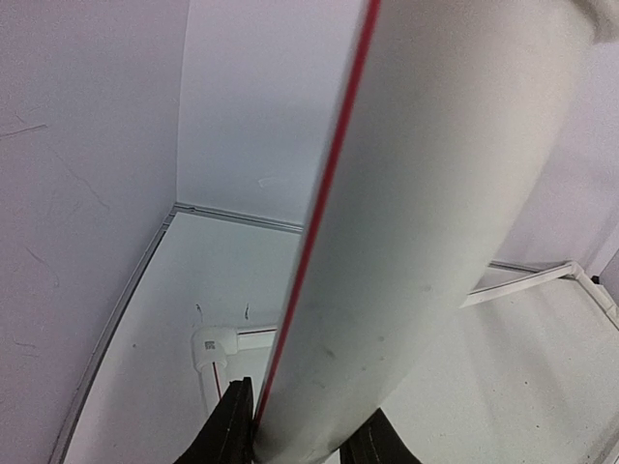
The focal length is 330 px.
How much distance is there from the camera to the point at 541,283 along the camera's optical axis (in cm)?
59.9

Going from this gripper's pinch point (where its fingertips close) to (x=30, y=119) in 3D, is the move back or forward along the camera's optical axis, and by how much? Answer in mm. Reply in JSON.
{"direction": "forward", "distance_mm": 76}

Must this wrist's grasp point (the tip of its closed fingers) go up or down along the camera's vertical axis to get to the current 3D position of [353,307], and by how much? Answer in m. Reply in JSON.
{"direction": "up", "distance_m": 0.040}

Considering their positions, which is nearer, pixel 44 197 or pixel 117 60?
pixel 44 197

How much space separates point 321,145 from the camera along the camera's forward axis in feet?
1.736

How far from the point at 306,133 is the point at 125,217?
0.996 ft

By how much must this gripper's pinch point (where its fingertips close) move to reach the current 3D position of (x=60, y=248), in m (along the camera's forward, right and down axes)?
(0.144, -0.214, -0.031)

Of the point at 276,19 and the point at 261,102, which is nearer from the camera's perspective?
the point at 276,19

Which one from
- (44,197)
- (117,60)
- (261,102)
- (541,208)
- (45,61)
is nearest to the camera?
(45,61)

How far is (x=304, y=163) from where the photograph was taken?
54.9cm

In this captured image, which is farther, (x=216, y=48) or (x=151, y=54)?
(x=216, y=48)

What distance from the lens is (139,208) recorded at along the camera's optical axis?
41.3 centimetres

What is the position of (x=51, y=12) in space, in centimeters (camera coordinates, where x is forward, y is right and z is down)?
(15.2, -17.8, -15.2)

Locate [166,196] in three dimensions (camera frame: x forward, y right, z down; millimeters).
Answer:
(523, -226, -49)

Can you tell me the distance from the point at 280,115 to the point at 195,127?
0.468ft

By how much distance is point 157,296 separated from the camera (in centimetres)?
39.6

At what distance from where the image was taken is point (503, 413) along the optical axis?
0.337m

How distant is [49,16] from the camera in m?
0.152

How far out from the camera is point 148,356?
32.5cm

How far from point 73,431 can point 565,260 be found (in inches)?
40.72

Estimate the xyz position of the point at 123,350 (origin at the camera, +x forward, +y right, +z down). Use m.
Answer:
(0.320, -0.203, 0.142)

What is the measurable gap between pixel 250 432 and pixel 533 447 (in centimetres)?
45.6

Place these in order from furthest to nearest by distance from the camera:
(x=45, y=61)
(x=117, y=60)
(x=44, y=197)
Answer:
(x=117, y=60), (x=44, y=197), (x=45, y=61)

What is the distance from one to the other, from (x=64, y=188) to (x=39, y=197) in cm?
3.5

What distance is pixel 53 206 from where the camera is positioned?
220mm

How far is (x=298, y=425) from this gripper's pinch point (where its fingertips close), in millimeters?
31
